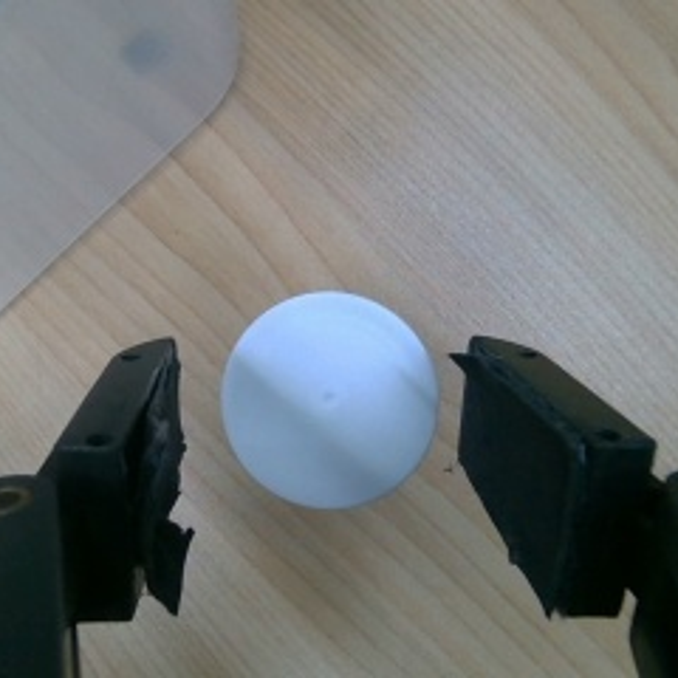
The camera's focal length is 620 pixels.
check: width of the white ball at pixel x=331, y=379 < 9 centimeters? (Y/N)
Y.

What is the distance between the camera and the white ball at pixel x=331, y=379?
Looks like 11.3 centimeters.

